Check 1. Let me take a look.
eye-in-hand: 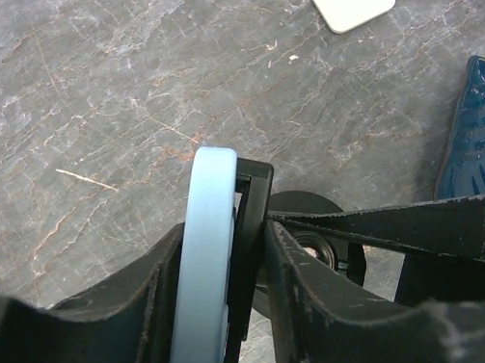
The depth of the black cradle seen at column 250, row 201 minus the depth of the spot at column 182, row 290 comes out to 2 inches.
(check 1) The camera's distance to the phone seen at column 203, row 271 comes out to 4 inches.
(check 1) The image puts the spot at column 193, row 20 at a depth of 15 inches.
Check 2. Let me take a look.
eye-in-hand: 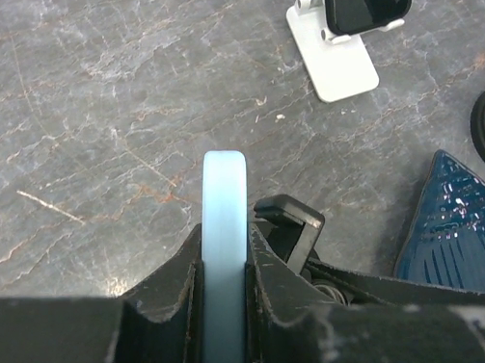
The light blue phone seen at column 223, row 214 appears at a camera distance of 4 inches.
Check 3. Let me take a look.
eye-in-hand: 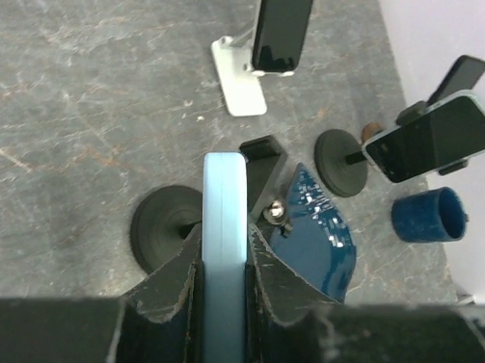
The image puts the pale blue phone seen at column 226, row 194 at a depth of 4 inches.
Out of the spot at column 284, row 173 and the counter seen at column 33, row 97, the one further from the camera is the spot at column 284, row 173.
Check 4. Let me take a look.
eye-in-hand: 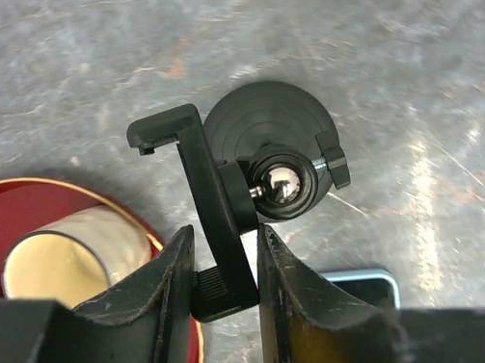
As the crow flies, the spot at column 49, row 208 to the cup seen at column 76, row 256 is 2 inches.
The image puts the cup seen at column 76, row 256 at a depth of 13 inches.
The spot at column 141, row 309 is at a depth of 3 inches.
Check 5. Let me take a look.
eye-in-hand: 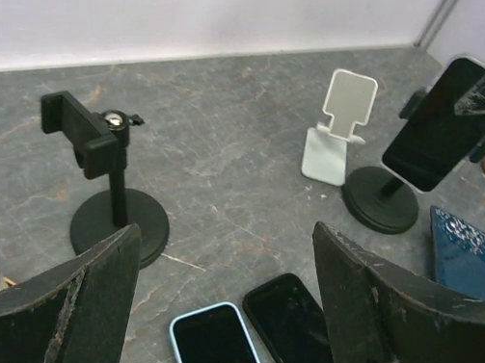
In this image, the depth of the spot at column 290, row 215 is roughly 20 inches.
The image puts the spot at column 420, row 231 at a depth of 21 inches.
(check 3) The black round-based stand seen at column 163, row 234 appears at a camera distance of 16 inches.
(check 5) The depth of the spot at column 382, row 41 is 36 inches.
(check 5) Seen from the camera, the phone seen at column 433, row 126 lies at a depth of 16 inches.
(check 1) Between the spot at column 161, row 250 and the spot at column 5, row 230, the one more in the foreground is the spot at column 161, row 250.
